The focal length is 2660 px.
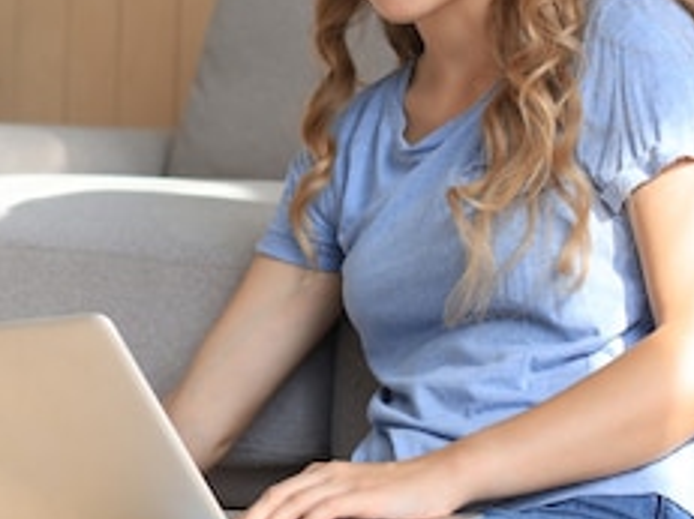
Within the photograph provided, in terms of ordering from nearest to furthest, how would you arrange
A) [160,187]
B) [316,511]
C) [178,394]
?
[316,511]
[178,394]
[160,187]

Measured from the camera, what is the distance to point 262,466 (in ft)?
7.78

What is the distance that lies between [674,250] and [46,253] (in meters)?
0.83

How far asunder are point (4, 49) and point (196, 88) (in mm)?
798

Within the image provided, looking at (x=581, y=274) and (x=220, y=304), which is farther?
(x=220, y=304)

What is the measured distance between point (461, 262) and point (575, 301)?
0.10m

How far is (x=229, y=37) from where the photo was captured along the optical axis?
3213 millimetres

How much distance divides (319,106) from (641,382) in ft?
1.38

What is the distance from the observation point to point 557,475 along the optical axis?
1.79m

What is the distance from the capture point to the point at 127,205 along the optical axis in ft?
8.25

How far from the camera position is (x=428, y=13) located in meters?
1.97

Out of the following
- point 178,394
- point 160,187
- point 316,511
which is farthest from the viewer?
point 160,187

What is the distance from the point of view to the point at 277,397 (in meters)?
2.32

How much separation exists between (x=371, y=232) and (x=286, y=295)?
15cm

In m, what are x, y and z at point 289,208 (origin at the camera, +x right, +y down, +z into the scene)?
(-0.04, -0.04, 2.09)

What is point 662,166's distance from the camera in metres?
1.85

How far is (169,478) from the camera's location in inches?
64.2

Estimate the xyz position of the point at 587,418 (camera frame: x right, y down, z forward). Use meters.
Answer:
(0.16, 0.11, 1.78)

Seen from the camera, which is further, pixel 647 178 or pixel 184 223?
pixel 184 223

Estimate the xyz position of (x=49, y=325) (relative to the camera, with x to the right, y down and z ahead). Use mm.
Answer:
(-181, 40, 1614)

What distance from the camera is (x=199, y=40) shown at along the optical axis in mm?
3725

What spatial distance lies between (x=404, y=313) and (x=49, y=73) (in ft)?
6.65

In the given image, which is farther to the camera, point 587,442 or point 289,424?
point 289,424
